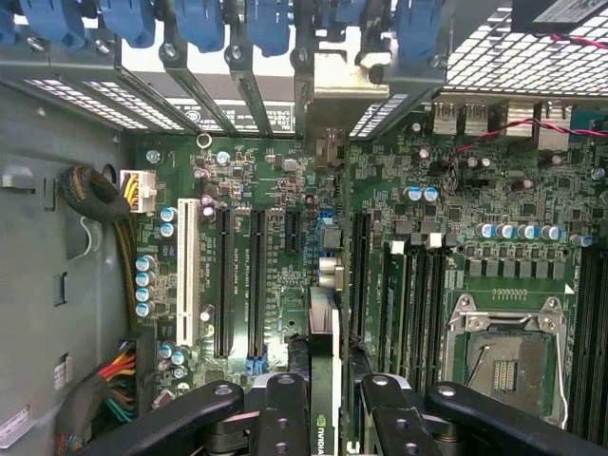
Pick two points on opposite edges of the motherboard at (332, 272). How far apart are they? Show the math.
True size ≈ 26.8 cm
Endpoints: (142, 266), (579, 282)
Apparent size = √((579 - 142)² + (282 - 266)²) = 437 px
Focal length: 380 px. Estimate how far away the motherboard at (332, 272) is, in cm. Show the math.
Depth = focal length · true size / apparent size = 380 · 26.8 / 437 = 23.3 cm
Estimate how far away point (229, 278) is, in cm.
22.6
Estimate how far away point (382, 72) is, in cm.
11.5
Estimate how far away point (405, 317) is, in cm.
22.8
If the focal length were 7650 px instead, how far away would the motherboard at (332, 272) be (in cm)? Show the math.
Depth = focal length · true size / apparent size = 7650 · 26.8 / 437 = 469.2 cm
